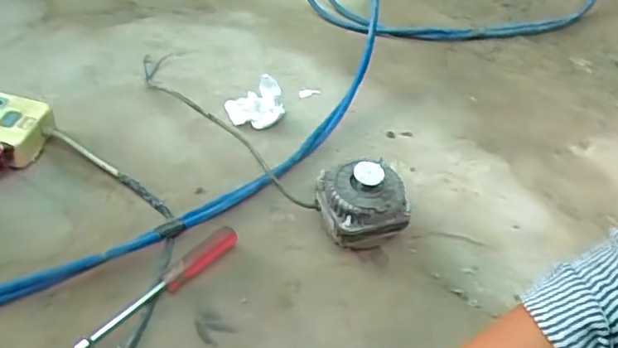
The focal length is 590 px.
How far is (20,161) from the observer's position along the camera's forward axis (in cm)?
61.0

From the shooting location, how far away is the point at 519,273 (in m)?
0.608

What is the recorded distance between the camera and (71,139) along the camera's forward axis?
64.3 centimetres

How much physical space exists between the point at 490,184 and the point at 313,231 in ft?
0.755

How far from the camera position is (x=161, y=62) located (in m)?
0.765

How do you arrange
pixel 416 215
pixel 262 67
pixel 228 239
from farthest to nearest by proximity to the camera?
pixel 262 67
pixel 416 215
pixel 228 239

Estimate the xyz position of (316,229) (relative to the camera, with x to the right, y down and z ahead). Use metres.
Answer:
(0.007, 0.059, 0.615)

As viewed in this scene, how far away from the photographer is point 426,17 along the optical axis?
0.951m

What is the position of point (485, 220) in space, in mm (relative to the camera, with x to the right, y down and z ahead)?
(197, 52, 653)

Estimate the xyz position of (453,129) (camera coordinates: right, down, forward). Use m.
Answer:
(0.185, -0.057, 0.747)

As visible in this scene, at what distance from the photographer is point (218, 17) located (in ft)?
2.786

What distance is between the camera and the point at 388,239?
608 mm

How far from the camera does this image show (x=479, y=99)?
78.6 centimetres

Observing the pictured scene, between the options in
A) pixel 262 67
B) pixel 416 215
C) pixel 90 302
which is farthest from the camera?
pixel 262 67

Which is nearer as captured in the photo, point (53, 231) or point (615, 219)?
point (53, 231)

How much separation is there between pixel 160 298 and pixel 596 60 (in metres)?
0.749

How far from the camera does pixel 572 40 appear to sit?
95.5 centimetres

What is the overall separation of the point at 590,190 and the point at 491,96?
0.184 metres

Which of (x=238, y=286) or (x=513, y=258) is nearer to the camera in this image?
(x=238, y=286)

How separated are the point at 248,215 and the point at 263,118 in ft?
0.481

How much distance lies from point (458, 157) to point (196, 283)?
35.5cm

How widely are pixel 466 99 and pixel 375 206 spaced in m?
0.294

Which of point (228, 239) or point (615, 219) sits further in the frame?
point (615, 219)
